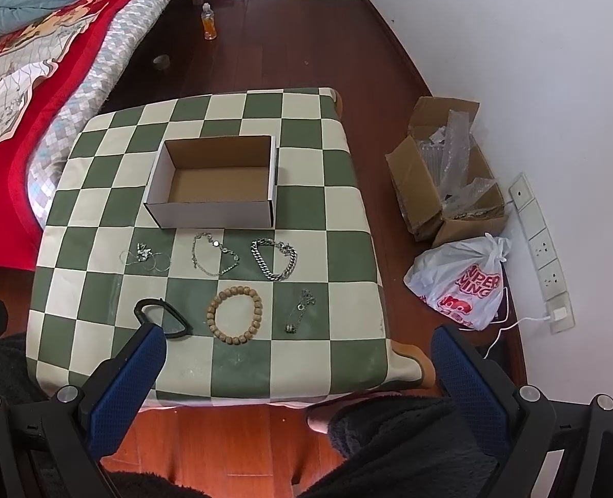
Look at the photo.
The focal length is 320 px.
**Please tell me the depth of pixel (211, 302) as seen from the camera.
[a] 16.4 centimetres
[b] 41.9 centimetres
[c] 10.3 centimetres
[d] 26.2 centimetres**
b

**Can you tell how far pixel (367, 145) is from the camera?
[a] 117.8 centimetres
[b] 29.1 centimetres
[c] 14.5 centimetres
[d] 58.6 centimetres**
a

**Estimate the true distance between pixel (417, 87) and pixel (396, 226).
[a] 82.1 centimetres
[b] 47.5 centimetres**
a

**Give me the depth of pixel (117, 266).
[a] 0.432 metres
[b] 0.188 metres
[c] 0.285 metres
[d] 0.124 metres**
a

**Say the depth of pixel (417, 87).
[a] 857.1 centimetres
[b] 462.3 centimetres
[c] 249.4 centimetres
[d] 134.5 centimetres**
d

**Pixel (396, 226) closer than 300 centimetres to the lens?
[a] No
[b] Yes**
b

